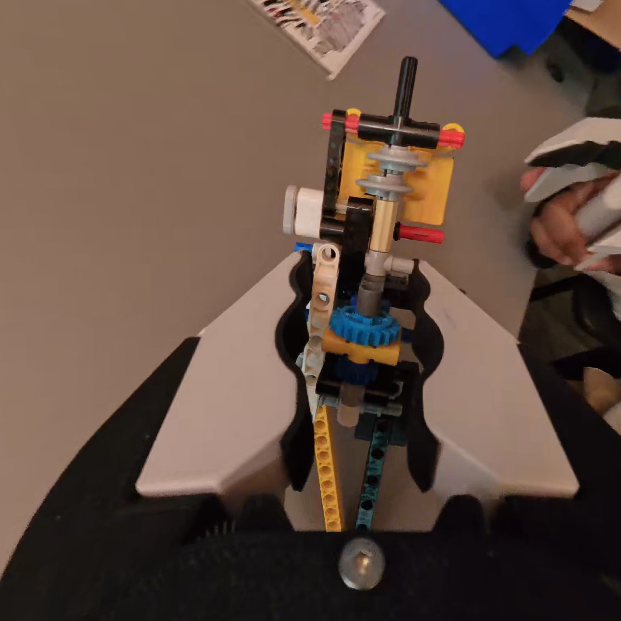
<question>The grey table at [55, 135] and the lego assembly at [374, 236]: distance, in metres? Return JSON.</question>
<answer>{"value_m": 0.175}</answer>
<question>What distance is the lego assembly at [374, 236] from the camera at, in metres? Return JSON.</question>
<answer>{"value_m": 0.123}</answer>
<question>What's the depth of the grey table at [55, 135] in this frame, in metres? Return JSON.</question>
<answer>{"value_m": 0.206}</answer>
<question>Tell me the distance from the viewpoint to the spot at pixel [429, 212]. Give it in metres. Return JSON.</question>
<answer>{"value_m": 0.127}</answer>
<question>Is the spot at pixel [592, 370] less than 0.52 meters away from where the picture was taken? Return JSON.</question>
<answer>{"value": true}</answer>
<question>What is the distance between the spot at pixel [114, 476] and the spot at pixel [492, 273], measured point to point, in metres? Return JSON.</question>
<answer>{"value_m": 0.298}</answer>
